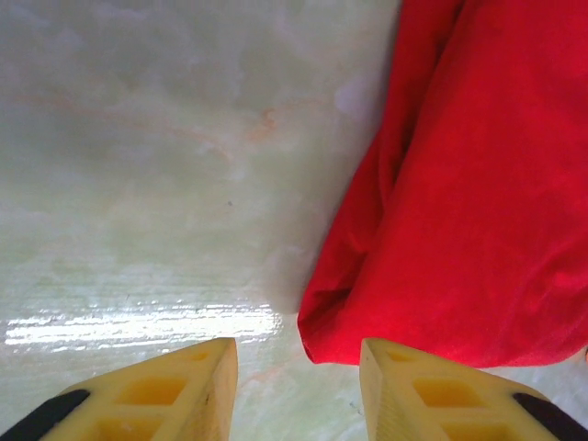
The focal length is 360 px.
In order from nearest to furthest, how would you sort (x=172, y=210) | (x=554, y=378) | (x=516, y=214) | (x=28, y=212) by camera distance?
1. (x=28, y=212)
2. (x=172, y=210)
3. (x=516, y=214)
4. (x=554, y=378)

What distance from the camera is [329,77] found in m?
0.148

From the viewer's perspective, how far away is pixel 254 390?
181 mm

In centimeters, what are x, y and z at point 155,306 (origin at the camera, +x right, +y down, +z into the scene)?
(-5.5, 3.4, 14.3)

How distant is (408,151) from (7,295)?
0.501 ft

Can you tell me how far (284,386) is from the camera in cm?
19.0

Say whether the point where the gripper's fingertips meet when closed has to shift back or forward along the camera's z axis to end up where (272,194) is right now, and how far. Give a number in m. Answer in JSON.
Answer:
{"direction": "forward", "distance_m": 0.057}

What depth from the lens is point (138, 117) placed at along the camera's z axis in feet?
0.393

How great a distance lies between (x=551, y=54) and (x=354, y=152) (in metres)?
0.092

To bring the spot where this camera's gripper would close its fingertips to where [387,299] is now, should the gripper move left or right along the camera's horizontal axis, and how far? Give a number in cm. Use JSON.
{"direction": "right", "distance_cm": 3.9}

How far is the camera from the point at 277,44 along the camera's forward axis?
13.4cm

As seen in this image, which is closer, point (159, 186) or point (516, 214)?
point (159, 186)

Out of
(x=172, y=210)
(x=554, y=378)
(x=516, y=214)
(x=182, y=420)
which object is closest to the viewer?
(x=182, y=420)

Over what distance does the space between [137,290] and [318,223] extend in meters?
0.081

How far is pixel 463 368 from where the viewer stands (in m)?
0.072

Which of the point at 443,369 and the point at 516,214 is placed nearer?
the point at 443,369

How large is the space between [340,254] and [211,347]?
95 mm

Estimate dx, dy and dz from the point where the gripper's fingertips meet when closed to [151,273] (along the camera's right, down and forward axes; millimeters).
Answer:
(-56, -9, 43)

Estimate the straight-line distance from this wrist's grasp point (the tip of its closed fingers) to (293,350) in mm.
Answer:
98

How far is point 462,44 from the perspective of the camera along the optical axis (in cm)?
13.7

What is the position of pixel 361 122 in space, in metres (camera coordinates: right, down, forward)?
(0.030, -0.044, 0.162)

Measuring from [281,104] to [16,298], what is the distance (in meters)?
0.115

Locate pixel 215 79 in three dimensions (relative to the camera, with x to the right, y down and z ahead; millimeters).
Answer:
(-28, -50, 127)

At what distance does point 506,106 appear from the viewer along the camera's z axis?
0.492 feet

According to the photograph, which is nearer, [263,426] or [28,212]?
[28,212]

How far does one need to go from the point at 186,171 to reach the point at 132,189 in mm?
19

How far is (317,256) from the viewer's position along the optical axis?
17.4cm
